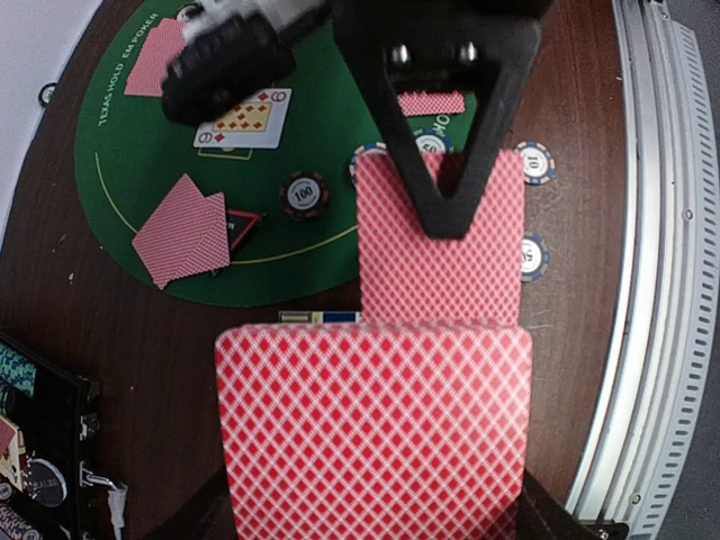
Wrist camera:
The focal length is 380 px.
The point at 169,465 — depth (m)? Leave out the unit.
0.293
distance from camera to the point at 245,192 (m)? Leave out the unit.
0.307
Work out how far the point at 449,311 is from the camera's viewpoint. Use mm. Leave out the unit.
140
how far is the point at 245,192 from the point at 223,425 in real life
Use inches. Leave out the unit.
10.7
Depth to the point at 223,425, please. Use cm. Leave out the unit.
6.9
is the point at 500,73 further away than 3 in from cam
yep
